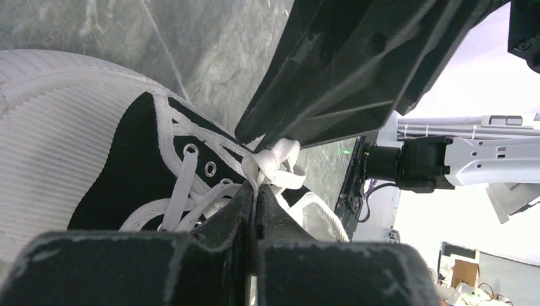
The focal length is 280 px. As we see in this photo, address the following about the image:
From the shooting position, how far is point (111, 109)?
0.108 metres

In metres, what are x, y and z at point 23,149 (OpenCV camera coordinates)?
(-0.079, -0.002, 0.088)

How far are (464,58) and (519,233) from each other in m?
1.681

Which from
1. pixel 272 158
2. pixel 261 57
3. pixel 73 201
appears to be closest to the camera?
pixel 73 201

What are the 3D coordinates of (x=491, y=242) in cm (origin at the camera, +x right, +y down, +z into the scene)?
(158.0, 62.3, 192.6)

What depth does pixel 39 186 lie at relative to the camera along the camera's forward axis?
9.2 cm

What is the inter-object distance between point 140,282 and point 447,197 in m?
1.859

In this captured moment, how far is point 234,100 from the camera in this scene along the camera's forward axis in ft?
0.739

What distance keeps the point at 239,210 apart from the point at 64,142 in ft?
0.220

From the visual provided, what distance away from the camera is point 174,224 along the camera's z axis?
129 millimetres

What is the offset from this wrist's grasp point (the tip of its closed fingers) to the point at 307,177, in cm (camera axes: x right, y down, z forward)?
(5.5, 1.1, 19.8)

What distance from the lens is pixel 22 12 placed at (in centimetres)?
11.4

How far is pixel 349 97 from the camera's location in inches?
5.51

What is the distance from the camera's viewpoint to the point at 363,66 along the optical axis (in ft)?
0.370

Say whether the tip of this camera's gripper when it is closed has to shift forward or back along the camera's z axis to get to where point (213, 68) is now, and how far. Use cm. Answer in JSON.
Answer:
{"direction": "forward", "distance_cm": 5.4}

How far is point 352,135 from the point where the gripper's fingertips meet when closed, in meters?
0.062

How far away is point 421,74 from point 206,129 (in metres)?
0.118

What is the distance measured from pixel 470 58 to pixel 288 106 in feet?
2.086

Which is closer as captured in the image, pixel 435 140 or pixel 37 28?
pixel 37 28

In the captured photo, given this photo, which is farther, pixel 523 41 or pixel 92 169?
pixel 523 41

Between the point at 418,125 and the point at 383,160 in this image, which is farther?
the point at 418,125

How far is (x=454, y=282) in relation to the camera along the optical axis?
6.956ft

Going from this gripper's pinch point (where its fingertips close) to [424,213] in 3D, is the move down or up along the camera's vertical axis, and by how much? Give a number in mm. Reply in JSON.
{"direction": "down", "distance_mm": 387}

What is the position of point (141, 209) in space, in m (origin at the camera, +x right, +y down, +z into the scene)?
(-0.056, 0.024, 0.119)

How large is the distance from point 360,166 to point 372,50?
403 mm

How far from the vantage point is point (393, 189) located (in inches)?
32.72

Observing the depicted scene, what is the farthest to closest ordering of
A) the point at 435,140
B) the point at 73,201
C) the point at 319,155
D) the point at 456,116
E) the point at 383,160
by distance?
the point at 456,116 > the point at 383,160 > the point at 435,140 > the point at 319,155 > the point at 73,201
